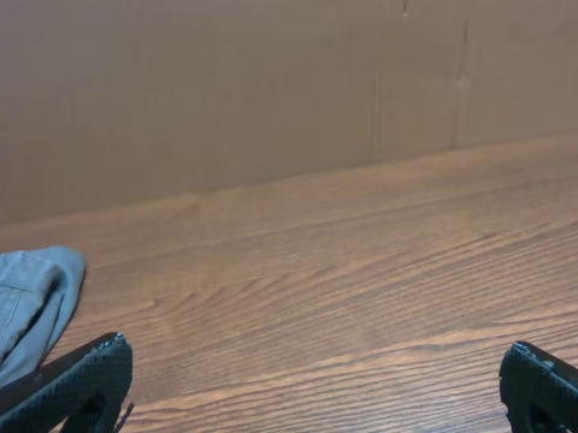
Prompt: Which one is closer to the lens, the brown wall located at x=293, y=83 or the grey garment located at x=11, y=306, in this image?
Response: The grey garment.

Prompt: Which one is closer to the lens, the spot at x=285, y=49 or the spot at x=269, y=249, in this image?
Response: The spot at x=269, y=249.

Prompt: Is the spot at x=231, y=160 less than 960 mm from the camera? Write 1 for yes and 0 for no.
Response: 1

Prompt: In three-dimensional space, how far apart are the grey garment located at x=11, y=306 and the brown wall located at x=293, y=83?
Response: About 414 mm.

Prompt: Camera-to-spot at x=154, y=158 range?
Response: About 581 mm.

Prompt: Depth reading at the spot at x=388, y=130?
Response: About 611 mm.

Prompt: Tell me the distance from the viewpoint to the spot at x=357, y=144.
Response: About 614 mm.

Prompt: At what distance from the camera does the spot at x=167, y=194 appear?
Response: About 612 mm.

